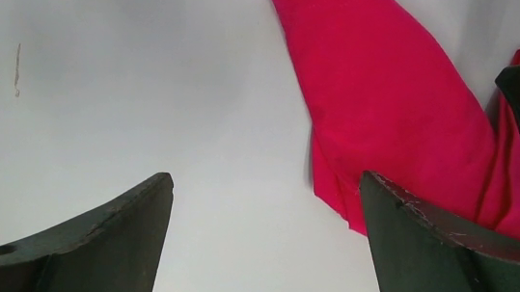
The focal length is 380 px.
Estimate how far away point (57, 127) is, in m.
0.190
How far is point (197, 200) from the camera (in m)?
0.223
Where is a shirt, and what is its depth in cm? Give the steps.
Position in the image: (382, 95)
Endpoints: (336, 211), (460, 77)
Size in the image = √((460 - 336)² + (211 - 77)²) = 183 px
Actual size ≈ 12.1 cm
Distance = focal length · actual size / size in the image = 380 · 12.1 / 183 = 25.1 cm
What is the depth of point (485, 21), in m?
0.250
